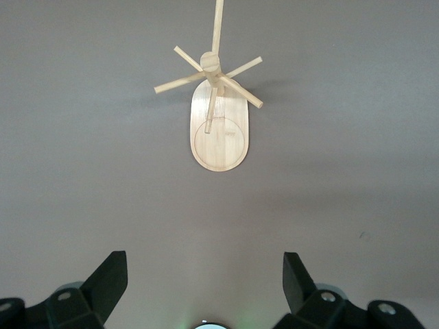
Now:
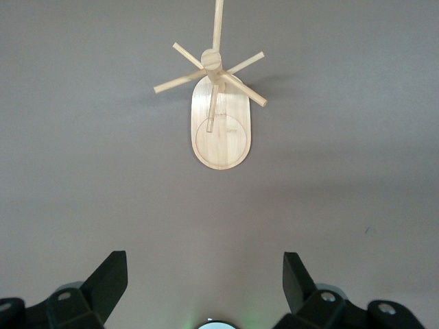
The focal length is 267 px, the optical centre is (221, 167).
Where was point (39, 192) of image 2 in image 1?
[39, 189]
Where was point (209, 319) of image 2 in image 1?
[204, 321]
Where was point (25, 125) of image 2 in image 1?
[28, 124]
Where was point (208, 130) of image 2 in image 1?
[206, 131]
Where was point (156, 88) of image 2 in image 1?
[156, 89]
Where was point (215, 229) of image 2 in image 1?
[211, 230]
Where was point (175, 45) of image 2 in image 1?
[176, 48]
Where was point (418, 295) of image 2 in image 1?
[412, 301]
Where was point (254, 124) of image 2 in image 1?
[252, 127]
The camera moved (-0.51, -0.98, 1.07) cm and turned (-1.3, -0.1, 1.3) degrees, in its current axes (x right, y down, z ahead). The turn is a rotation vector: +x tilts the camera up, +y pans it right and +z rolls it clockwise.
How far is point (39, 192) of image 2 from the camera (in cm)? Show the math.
Same point in image 1: (39, 189)
Lens distortion: small
Without the rotation = (39, 189) rotated by (1.3, 0.1, -1.3) degrees = (40, 187)
Shift in y = 187 - 192 = -5 px, too small to triangulate
Depth ~ 66.0 cm
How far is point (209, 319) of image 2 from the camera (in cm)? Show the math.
Same point in image 1: (204, 321)
Lens distortion: small
Without the rotation = (204, 321) rotated by (1.3, 0.1, -1.3) degrees = (208, 313)
Shift in y = 313 - 319 = -6 px, too small to triangulate
Depth ~ 71.1 cm
